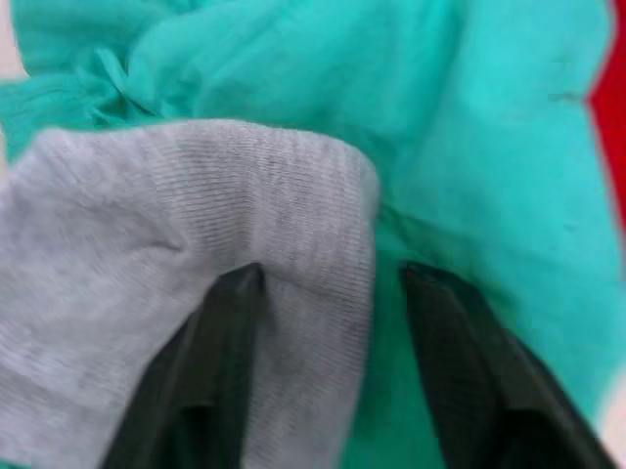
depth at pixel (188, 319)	8cm
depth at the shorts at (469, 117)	8cm
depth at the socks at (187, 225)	9cm
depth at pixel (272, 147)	9cm
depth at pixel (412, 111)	9cm
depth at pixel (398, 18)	9cm
